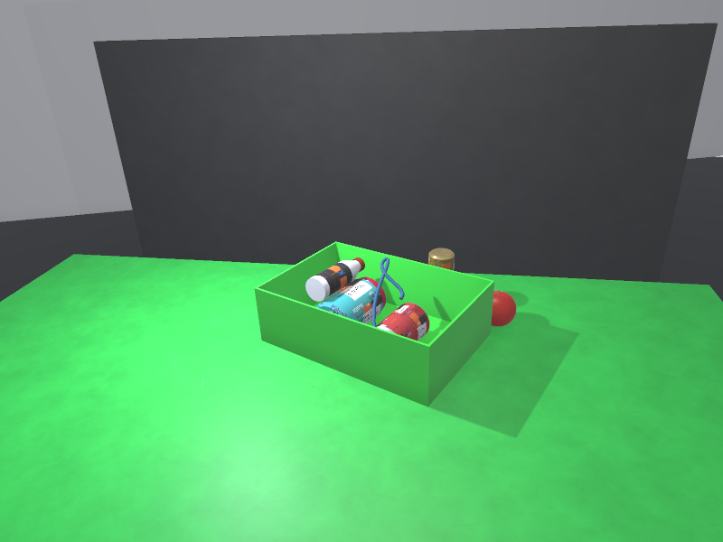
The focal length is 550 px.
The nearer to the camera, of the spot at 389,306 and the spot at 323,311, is the spot at 323,311.
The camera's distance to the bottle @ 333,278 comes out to 107.2 centimetres.
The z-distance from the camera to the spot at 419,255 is 170.7 centimetres.
